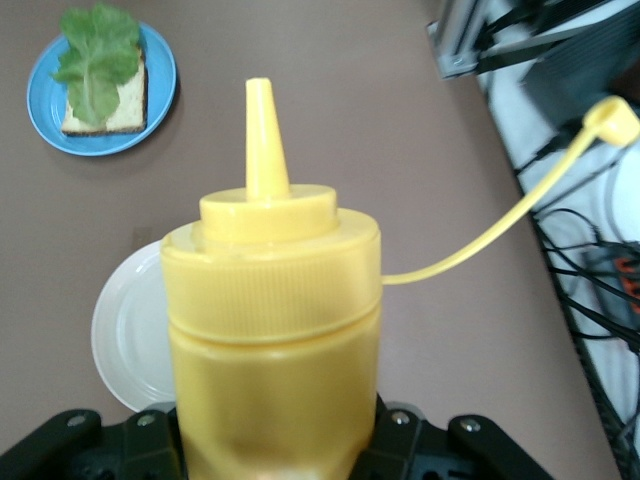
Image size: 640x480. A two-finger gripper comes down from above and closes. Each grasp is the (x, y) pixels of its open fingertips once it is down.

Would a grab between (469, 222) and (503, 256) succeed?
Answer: Yes

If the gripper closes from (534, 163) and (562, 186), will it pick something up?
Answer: Yes

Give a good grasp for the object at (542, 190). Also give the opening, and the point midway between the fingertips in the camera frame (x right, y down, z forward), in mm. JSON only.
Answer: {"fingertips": [[513, 161], [573, 200]], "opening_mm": 47, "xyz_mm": [149, -42, 260]}

